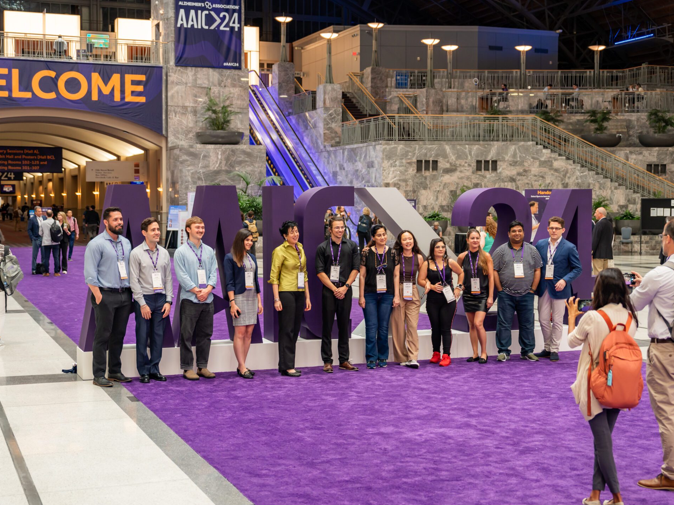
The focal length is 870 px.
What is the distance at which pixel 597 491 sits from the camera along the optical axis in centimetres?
509

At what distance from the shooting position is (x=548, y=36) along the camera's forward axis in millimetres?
40916

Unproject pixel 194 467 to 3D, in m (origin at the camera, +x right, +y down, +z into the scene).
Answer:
(-0.97, 1.46, 5.88)

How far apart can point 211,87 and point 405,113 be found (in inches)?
306

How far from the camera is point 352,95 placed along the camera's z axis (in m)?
34.7

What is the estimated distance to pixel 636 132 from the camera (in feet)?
105

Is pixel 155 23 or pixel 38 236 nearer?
pixel 38 236

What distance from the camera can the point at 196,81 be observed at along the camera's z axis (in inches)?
1154

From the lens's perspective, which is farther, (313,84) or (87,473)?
(313,84)

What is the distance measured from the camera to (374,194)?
1062 centimetres

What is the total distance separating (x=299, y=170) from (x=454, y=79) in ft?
28.4

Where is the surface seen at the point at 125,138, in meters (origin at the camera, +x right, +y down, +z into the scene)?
(-7.63, -4.12, 31.18)

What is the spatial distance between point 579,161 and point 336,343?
66.6ft

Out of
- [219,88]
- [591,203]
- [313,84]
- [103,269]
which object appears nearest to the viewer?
[103,269]

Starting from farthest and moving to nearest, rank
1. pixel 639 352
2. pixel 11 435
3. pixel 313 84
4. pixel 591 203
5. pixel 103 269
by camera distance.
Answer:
pixel 313 84 → pixel 591 203 → pixel 103 269 → pixel 11 435 → pixel 639 352

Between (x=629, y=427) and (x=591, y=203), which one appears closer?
(x=629, y=427)

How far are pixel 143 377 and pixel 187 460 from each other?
2.78 meters

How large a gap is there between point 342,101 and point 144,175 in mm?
8145

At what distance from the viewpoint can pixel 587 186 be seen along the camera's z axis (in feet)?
90.9

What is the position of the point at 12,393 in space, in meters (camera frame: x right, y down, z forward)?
(-3.03, 1.32, 8.08)

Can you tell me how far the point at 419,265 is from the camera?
31.4 feet

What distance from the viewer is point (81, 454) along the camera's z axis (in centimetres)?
615

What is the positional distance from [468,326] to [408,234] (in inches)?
64.7
